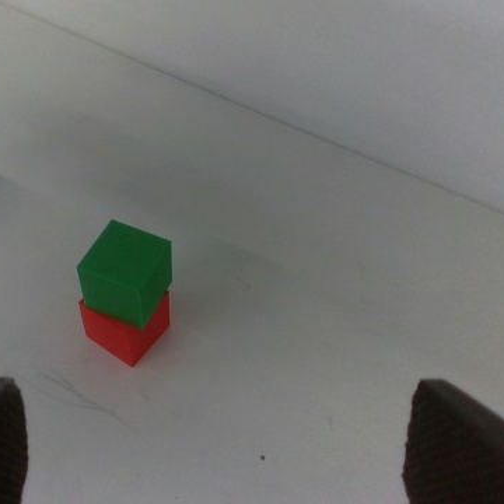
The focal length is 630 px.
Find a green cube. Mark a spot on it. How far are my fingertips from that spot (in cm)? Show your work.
Where the fingertips would meet: pixel (216, 426), depth ~ 11.9 cm
Green cube: pixel (125, 273), depth ~ 43.2 cm
Forward = object depth - fingertip depth = 43.2 - 11.9 = 31.3 cm
Right of the fingertips ~ -4.3 cm
Down from the fingertips ~ -1.9 cm
Straight-line distance = sqrt(forward**2 + right**2 + down**2) = sqrt(31.3**2 + (-4.3)**2 + (-1.9)**2) = 31.7 cm
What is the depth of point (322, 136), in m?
0.681
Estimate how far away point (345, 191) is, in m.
0.634
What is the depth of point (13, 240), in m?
0.583
